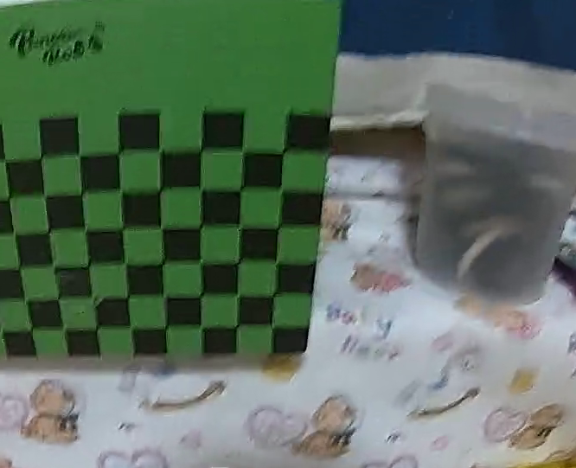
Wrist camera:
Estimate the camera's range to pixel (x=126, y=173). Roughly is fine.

Approximately 0.17 metres.

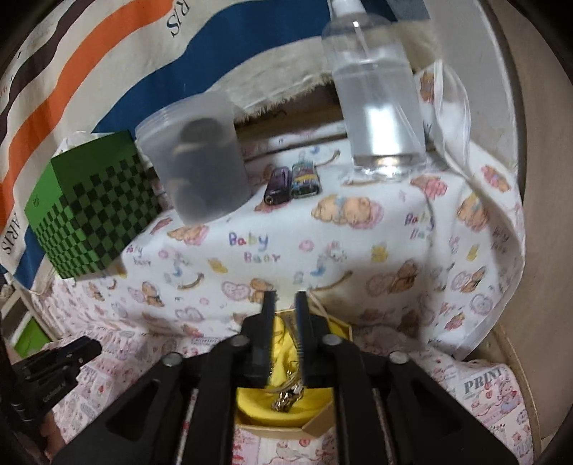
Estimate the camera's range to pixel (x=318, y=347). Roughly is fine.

Approximately 0.08 metres.

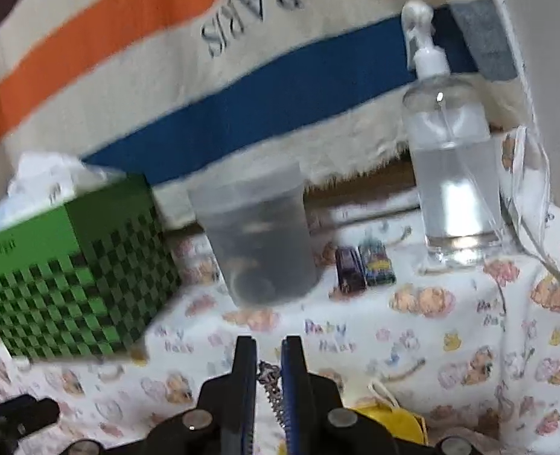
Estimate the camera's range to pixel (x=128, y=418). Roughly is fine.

Approximately 0.32 metres.

